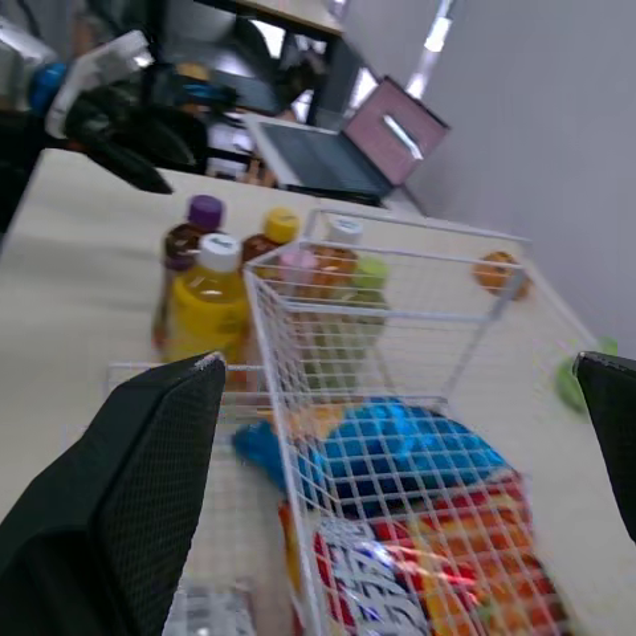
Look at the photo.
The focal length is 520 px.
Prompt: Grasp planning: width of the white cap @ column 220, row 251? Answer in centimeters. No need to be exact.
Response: about 3 centimeters

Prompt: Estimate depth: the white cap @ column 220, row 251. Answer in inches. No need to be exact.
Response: about 15 inches

